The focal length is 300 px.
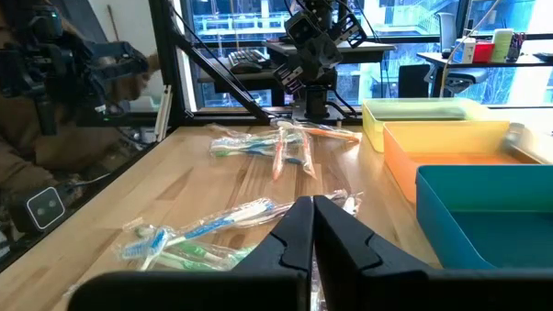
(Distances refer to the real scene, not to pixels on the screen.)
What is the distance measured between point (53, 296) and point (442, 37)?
10.813ft

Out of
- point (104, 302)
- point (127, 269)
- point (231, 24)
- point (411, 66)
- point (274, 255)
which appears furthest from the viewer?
point (231, 24)

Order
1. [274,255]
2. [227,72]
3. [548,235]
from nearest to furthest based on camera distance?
[274,255] < [548,235] < [227,72]

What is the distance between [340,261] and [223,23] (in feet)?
12.635

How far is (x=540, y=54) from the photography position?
2.077 m

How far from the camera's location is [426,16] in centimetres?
318.5

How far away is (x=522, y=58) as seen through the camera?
2036 millimetres

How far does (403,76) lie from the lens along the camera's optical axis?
3142 millimetres

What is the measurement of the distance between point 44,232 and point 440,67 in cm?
259.5

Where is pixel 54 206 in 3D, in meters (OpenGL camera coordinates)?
(-0.288, -0.067, -0.396)

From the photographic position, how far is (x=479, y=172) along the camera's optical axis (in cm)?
37.3

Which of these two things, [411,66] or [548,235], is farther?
[411,66]

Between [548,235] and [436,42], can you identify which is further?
[436,42]

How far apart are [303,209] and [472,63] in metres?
2.472

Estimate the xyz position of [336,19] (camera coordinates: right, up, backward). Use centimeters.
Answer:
(12.0, 26.9, -58.4)

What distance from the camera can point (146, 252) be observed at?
1.026ft

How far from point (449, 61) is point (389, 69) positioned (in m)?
1.286

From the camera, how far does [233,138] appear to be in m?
0.649

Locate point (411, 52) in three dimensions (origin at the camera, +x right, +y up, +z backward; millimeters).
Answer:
(1531, 1170, -3316)

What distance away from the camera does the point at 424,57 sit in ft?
8.427

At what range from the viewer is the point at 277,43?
52.20 inches

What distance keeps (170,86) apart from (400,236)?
0.622 meters

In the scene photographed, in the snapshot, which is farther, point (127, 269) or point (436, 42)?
point (436, 42)
